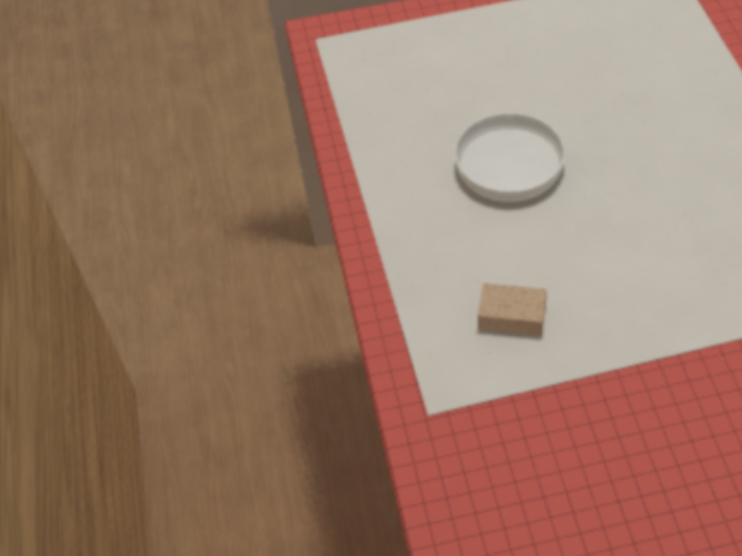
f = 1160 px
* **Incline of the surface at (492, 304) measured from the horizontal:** 0 deg
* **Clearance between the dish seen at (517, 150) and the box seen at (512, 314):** 110 mm
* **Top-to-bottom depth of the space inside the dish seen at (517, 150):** 18 mm
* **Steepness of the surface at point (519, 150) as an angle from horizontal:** 0 deg
